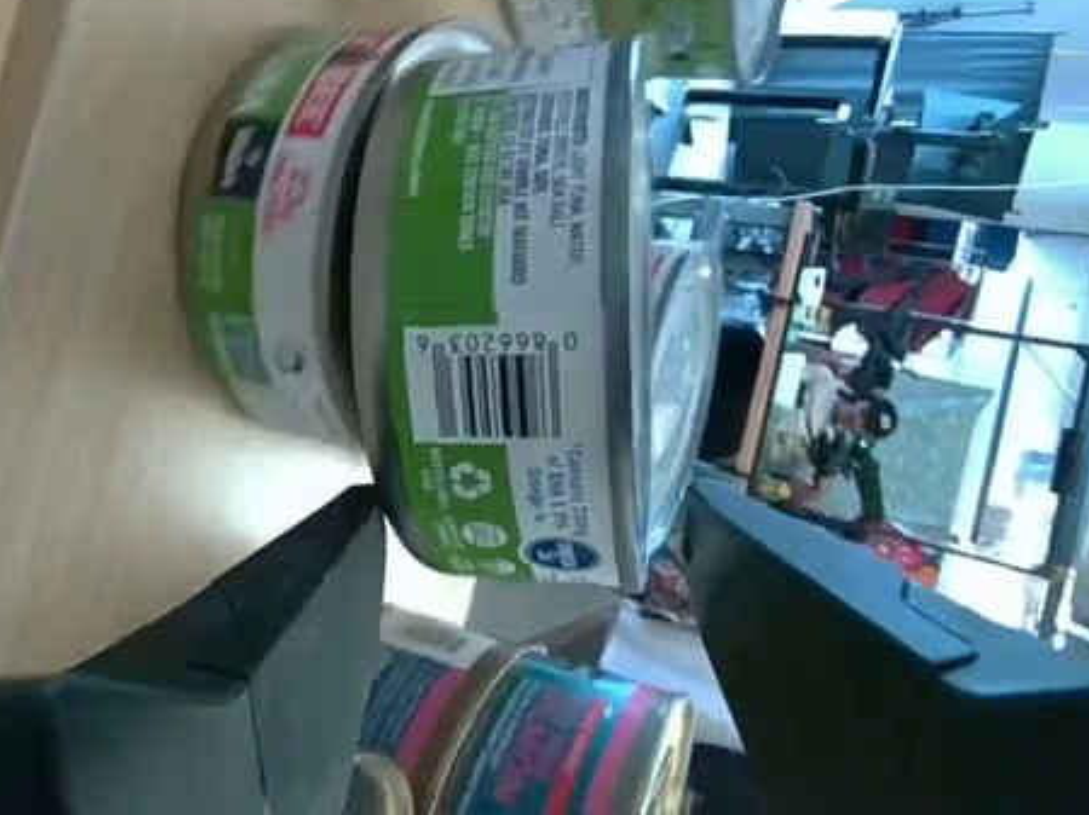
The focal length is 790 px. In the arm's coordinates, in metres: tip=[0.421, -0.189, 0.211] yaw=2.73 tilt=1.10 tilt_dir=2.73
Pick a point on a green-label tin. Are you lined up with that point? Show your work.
Green-label tin: at (519, 308)
Spot straight below the gripper: (531, 509)
Error right in the image ≈ 0.002 m
Error up in the image ≈ 0.028 m
Image right, in the arm's axes = (cos(yaw), sin(yaw)) = (cos(2.73), sin(2.73)) = (-0.916, 0.400)
Image up, in the arm's axes = (-sin(yaw), cos(yaw)) = (-0.400, -0.916)
Move = error right × image right + error up × image up = 0.002 × (-0.916, 0.400) + 0.028 × (-0.400, -0.916) = (-0.013, -0.025) m
Target = tip + move = (0.421, -0.189) + (-0.013, -0.025) = (0.408, -0.214) m
Length of the move = √((-0.013)² + (-0.025)²) = 0.028 m
Lined up (within 0.02 m)? 0.028 ≥ 0.02, so no
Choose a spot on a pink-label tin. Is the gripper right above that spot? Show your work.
Pink-label tin: at (531, 731)
Spot straight below the gripper: (531, 509)
Error right in the image ≈ 0.037 m
Error up in the image ≈ -0.079 m
Image right, in the arm's axes = (cos(yaw), sin(yaw)) = (cos(2.73), sin(2.73)) = (-0.916, 0.400)
Image up, in the arm's axes = (-sin(yaw), cos(yaw)) = (-0.400, -0.916)
Move = error right × image right + error up × image up = 0.037 × (-0.916, 0.400) + (-0.079) × (-0.400, -0.916) = (-0.002, 0.087) m
Target = tip + move = (0.421, -0.189) + (-0.002, 0.087) = (0.419, -0.102) m
Length of the move = √((-0.002)² + 0.087²) = 0.087 m
Lined up (within 0.02 m)? 0.087 ≥ 0.02, so no
